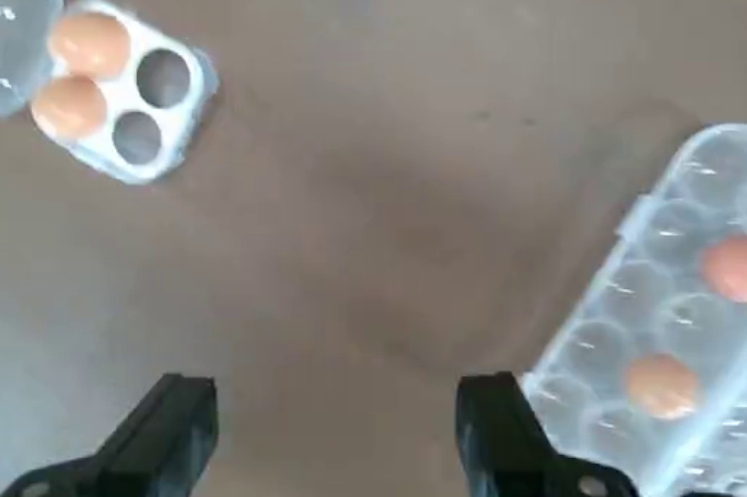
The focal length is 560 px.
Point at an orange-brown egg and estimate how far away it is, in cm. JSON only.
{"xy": [70, 106], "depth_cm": 36.4}
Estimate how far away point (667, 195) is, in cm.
35.9
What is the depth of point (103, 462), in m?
0.098
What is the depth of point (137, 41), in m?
0.368
